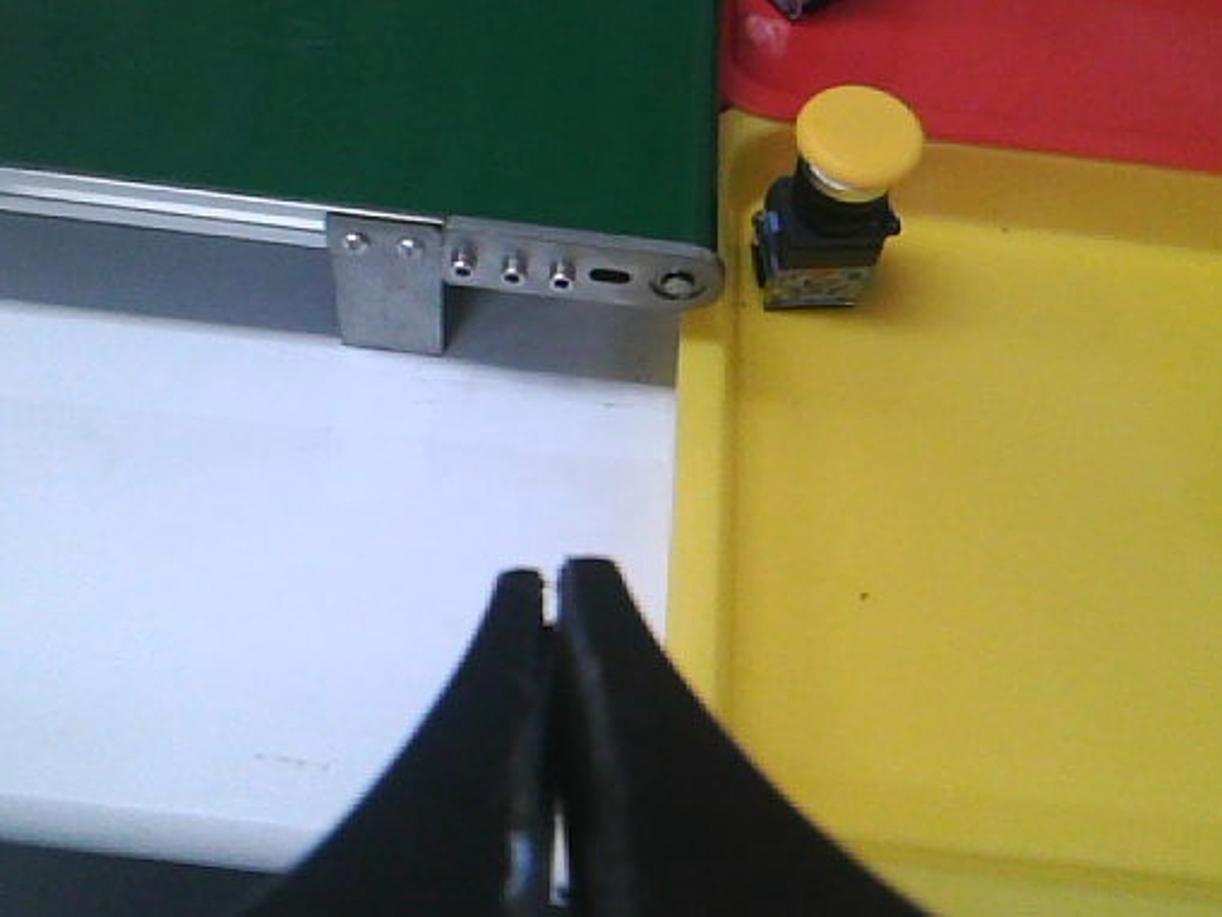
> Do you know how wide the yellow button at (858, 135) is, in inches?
1.4 inches
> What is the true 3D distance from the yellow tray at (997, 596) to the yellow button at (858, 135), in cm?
14.3 centimeters
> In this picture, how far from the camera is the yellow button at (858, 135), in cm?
34.8 centimeters
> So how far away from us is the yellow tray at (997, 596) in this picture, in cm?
35.4 centimeters
